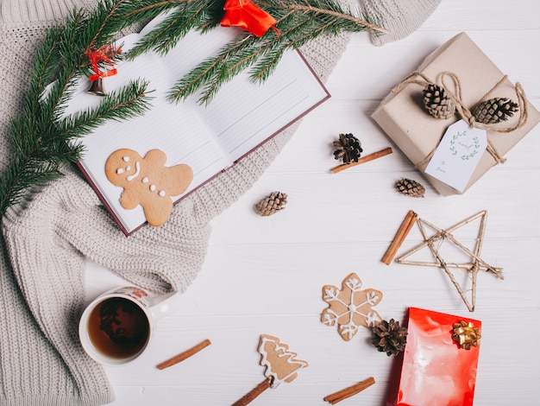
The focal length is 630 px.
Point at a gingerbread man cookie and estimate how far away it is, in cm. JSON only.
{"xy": [147, 181], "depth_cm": 73.0}
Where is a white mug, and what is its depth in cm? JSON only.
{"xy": [120, 325], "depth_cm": 73.9}
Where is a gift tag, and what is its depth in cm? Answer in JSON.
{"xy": [457, 155], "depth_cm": 74.3}
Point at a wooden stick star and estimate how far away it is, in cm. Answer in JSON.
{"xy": [446, 265], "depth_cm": 79.8}
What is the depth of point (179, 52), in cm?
72.8
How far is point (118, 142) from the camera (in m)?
0.728
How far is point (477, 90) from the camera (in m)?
0.752
